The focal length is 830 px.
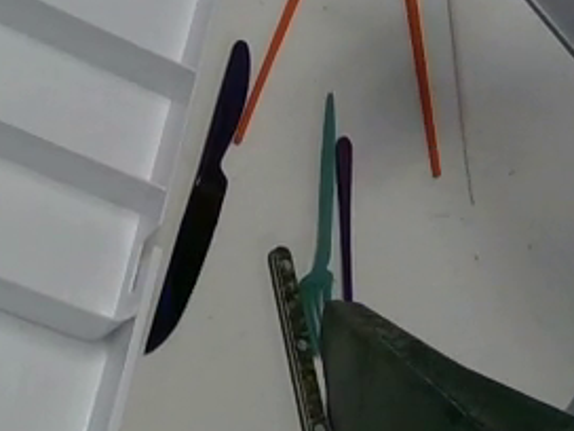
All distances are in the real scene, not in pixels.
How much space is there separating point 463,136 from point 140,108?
9.67 inches

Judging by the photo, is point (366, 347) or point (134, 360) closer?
point (366, 347)

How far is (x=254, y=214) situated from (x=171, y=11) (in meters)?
0.139

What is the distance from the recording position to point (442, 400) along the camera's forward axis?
100 mm

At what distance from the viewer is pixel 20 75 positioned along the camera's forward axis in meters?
0.439

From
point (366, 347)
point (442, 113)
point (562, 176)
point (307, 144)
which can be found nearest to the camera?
point (366, 347)

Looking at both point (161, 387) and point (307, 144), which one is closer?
point (161, 387)

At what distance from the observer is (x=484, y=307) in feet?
1.828

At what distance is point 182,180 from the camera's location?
47.2cm

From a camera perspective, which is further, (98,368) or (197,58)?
(197,58)

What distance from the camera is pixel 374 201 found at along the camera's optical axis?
54.3 cm

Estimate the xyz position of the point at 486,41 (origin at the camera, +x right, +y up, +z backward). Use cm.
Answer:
(14.7, 13.2, -66.9)

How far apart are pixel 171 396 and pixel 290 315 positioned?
87 mm

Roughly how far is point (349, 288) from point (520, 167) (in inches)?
7.59

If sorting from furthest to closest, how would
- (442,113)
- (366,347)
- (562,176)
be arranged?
(562,176) → (442,113) → (366,347)

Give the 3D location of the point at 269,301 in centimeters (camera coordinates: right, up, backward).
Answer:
(-1.1, -4.8, -47.1)

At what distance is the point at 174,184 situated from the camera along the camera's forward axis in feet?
1.536

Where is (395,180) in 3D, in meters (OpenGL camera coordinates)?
(0.067, 0.022, -0.560)

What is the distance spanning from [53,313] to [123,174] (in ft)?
0.277

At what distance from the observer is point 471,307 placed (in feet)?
1.807

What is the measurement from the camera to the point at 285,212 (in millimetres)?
502

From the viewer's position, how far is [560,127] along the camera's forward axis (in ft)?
2.204

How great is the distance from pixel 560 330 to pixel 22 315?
1.191 feet
